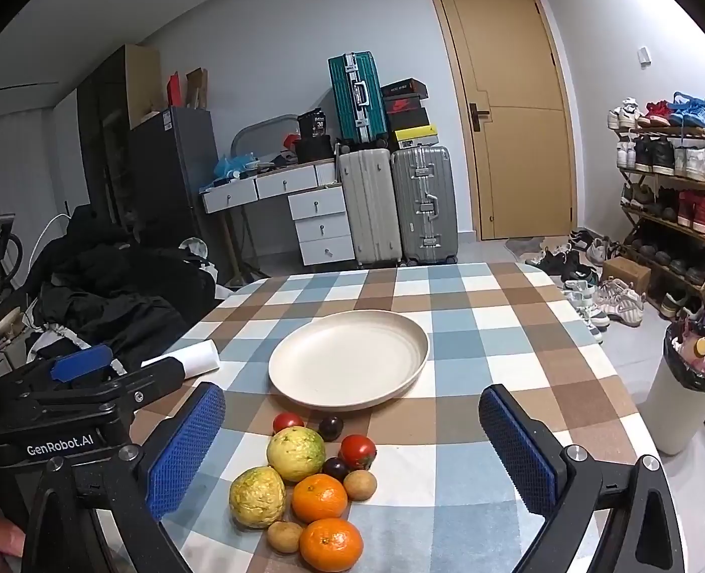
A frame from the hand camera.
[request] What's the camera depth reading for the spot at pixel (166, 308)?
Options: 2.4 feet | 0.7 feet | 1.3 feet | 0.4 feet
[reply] 2.4 feet
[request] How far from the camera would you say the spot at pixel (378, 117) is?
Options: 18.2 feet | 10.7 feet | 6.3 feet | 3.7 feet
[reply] 6.3 feet
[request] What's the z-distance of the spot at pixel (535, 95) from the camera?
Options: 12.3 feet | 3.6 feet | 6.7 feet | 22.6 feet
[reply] 6.7 feet
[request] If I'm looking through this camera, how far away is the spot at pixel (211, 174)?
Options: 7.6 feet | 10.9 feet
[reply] 7.6 feet
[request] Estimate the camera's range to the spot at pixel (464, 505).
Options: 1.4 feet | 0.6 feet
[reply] 0.6 feet
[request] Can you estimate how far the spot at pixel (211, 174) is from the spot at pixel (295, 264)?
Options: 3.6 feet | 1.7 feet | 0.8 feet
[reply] 3.6 feet
